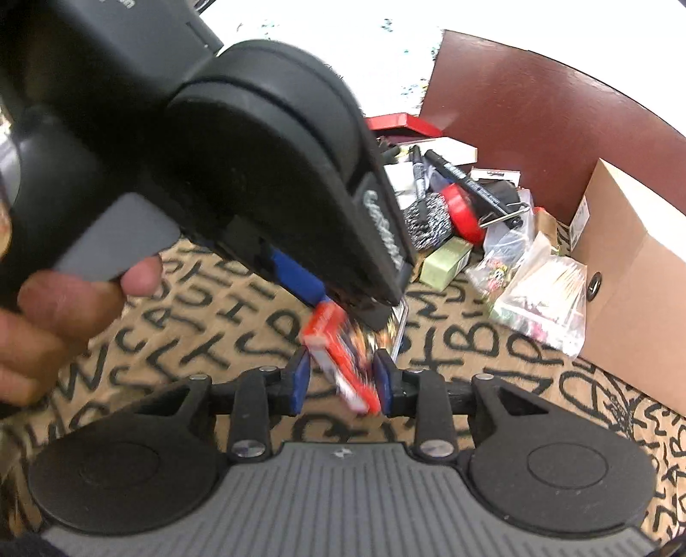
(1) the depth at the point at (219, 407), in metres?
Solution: 0.085 m
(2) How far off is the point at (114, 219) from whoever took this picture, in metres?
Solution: 0.053 m
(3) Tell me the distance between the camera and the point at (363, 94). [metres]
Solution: 0.473 m
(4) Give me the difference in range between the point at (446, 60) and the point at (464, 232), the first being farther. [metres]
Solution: 0.082 m
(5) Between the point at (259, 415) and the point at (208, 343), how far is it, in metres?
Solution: 0.133 m
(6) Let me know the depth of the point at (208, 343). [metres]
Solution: 0.184 m
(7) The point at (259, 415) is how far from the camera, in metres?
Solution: 0.069 m
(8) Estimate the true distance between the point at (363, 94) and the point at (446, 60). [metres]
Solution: 0.156 m
